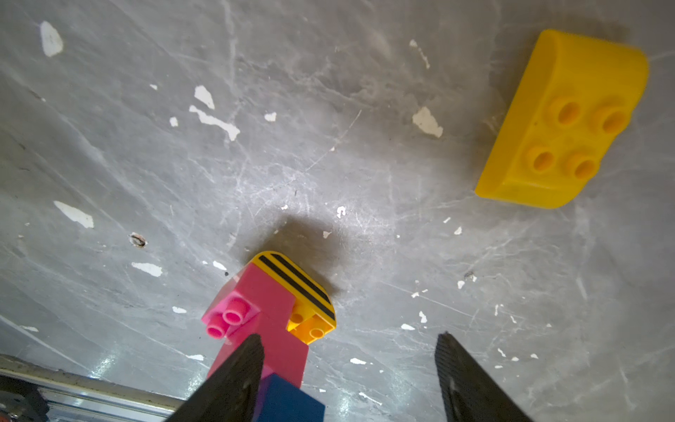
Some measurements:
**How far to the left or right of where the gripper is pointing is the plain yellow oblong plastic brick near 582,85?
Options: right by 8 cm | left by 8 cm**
right by 8 cm

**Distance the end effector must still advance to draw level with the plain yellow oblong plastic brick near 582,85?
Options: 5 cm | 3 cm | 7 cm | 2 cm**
3 cm

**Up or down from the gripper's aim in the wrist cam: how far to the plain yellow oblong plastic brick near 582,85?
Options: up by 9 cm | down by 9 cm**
up by 9 cm

